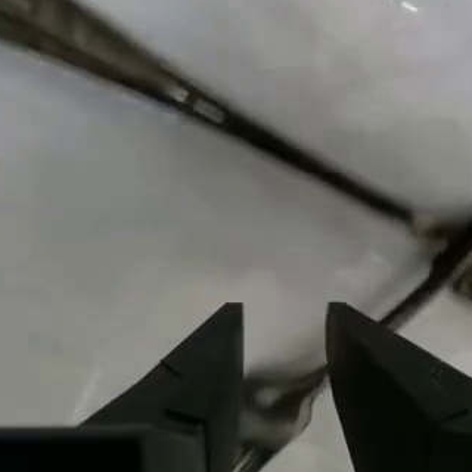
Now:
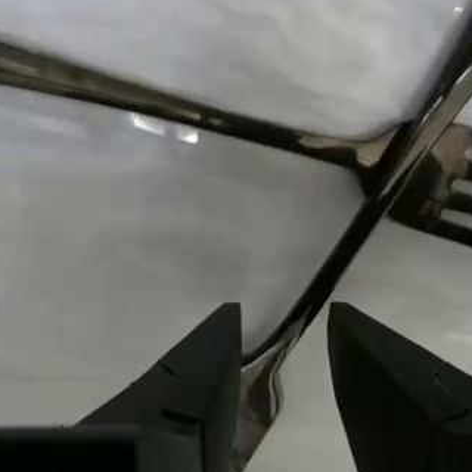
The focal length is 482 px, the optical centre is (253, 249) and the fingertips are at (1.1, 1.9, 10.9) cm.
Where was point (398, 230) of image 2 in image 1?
[455, 300]
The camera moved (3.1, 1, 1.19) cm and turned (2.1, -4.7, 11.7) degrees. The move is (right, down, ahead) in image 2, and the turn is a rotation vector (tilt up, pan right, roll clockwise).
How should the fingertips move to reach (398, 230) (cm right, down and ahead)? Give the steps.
Match in image 1: (455, 300)
Lens distortion: small
Without the rotation = (455, 300) rotated by (-2.1, 4.7, -11.7) degrees = (512, 272)
Disparity in x = 512 - 398 = 114 px
Pixels from centre = 512 - 253 = 259 px
Depth = (focal length × move right - pixels from centre × move ahead) / disparity = (482 × 3.1 - 259 × 1.19) / 114 = (1494.2 - 308.21) / 114 = 1185.99 / 114 = 10.4 cm
Right of the camera = (x - centre x) × depth / focal length = (398 - 253) × 10.4 / 482 = 3.1 cm
Down from the camera = (y - centre y) × depth / focal length = (230 - 249) × 10.4 / 482 = -0.4 cm
From the fingertips = (right, down, depth) - fingertips = (3.1, -0.4, 10.4) - (1.1, 1.9, 10.9) = (2.0, -2.3, -0.5) cm
Would closing now pinch that exact spot? no
